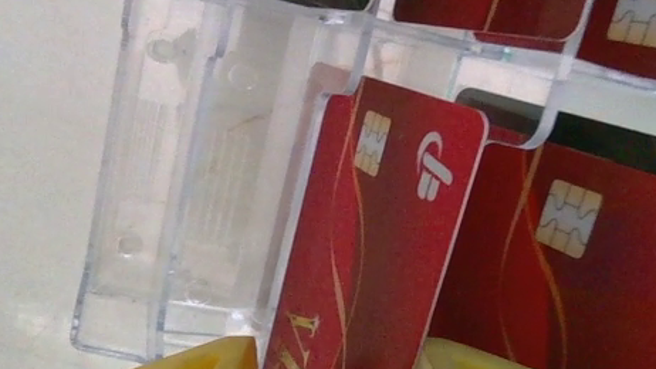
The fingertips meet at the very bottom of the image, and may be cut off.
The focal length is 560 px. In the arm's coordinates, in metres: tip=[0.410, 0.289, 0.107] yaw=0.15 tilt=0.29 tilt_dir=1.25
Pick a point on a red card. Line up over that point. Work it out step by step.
Red card: pixel (368, 250)
Spot straight below the gripper: (335, 354)
Offset right in the image ≈ 0.006 m
Offset up in the image ≈ 0.018 m
Image right, in the arm's axes = (cos(yaw), sin(yaw)) = (cos(0.15), sin(0.15)) = (0.989, 0.149)
Image up, in the arm's axes = (-sin(yaw), cos(yaw)) = (-0.149, 0.989)
Move = offset right * image right + offset up * image up = 0.006 * (0.989, 0.149) + 0.018 * (-0.149, 0.989) = (0.003, 0.019) m
Goal = tip + move = (0.410, 0.289) + (0.003, 0.019) = (0.413, 0.308) m
Length of the move = sqrt(0.003^2 + 0.019^2) = 0.019 m
Lined up before moving (within 0.02 m)? 0.019 < 0.02, so yes
